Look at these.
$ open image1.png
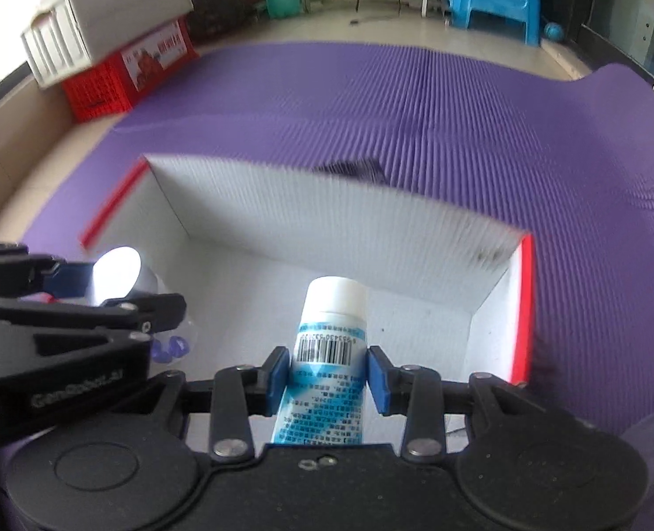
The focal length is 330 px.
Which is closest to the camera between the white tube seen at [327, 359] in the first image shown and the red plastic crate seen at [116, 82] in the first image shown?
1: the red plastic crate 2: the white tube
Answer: 2: the white tube
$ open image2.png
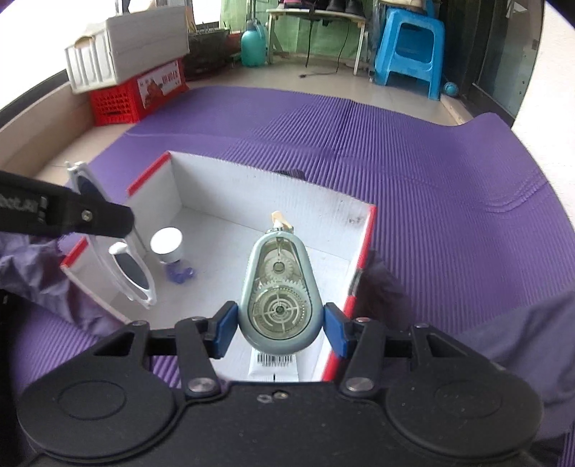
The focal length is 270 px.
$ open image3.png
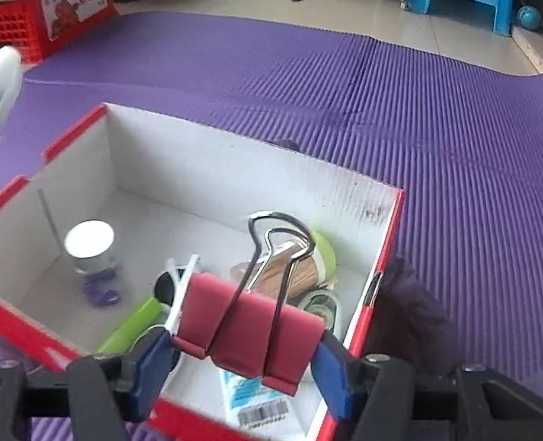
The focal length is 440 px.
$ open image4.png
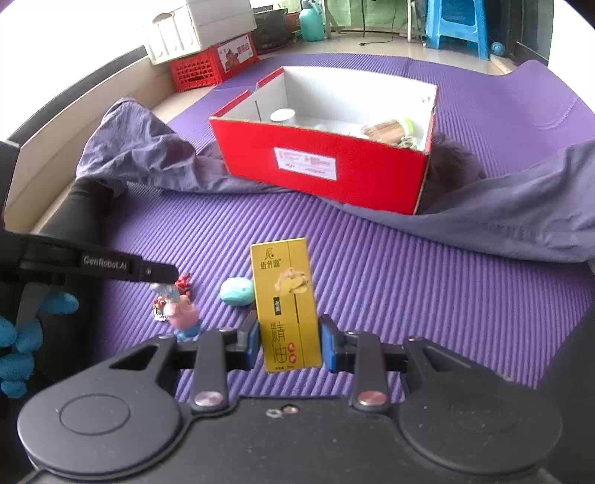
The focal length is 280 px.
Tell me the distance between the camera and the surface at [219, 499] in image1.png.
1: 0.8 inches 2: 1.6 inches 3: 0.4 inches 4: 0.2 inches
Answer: 2: 1.6 inches
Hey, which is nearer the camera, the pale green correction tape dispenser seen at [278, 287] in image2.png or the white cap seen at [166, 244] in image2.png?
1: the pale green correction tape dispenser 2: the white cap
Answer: 1: the pale green correction tape dispenser
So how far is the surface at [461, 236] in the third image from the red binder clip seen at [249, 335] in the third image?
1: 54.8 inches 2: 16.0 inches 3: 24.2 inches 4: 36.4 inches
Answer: 2: 16.0 inches
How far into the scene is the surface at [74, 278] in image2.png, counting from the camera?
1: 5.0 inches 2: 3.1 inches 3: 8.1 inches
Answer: 3: 8.1 inches
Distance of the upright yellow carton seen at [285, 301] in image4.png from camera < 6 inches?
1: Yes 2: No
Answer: 1: Yes
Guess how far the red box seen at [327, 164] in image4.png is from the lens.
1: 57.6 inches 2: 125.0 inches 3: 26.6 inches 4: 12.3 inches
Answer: 4: 12.3 inches
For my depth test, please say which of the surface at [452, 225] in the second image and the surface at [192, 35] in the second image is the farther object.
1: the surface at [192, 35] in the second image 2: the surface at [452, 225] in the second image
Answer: 1: the surface at [192, 35] in the second image
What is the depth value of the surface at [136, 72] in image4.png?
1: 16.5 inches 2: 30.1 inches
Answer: 2: 30.1 inches
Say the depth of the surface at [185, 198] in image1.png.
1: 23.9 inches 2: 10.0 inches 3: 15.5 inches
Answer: 2: 10.0 inches
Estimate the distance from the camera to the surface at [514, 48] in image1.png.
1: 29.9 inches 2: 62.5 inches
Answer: 1: 29.9 inches
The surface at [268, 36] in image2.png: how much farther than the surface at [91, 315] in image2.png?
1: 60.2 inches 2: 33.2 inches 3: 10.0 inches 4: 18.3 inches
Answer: 2: 33.2 inches
